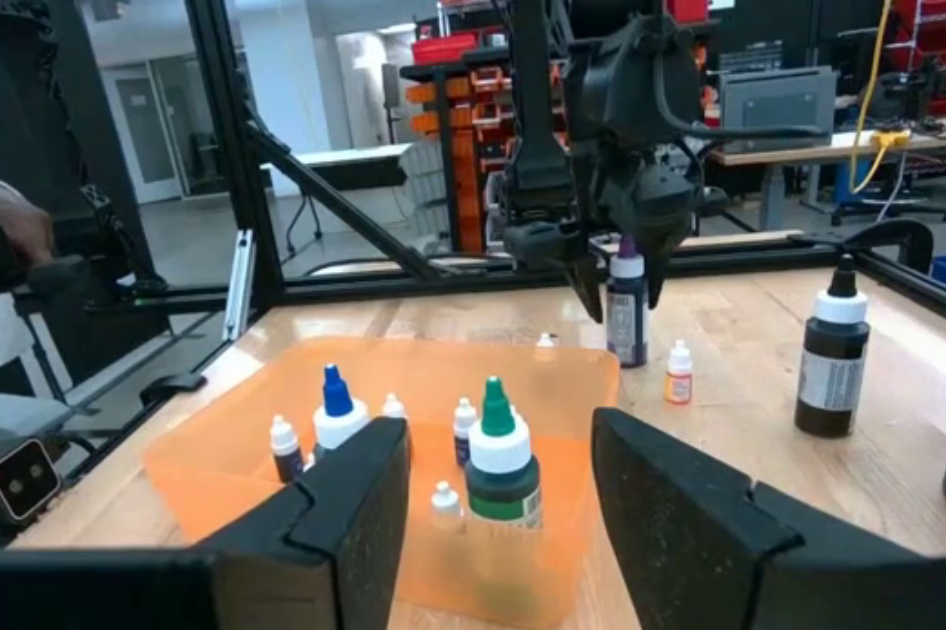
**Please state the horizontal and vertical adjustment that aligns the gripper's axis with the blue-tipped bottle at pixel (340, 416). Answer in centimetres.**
It's 6.3 cm to the left and 9.1 cm down.

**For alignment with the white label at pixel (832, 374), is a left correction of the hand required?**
no

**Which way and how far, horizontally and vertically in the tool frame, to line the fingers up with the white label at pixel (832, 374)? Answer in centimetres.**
In the tool frame, pointing the fingers straight at the white label at pixel (832, 374) calls for a shift of 23.9 cm to the right and 10.4 cm down.

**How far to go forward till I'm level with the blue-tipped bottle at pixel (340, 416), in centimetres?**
Around 16.8 cm forward.

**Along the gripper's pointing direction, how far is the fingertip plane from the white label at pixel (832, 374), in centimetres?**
Around 24.6 cm forward.

